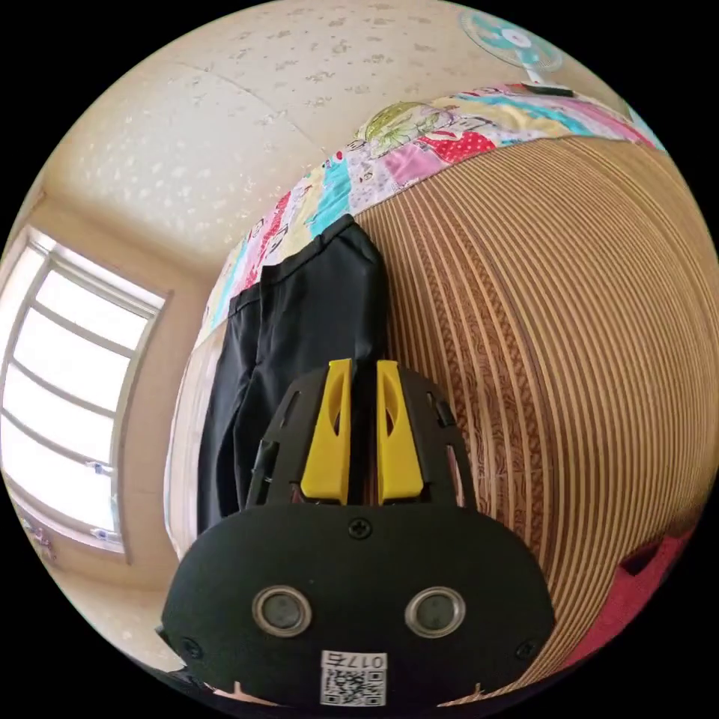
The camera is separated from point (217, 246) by 105.1cm.
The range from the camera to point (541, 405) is 11.0cm.
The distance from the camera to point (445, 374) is 16.0cm.
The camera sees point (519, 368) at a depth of 12.6cm.
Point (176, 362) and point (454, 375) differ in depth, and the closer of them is point (454, 375).
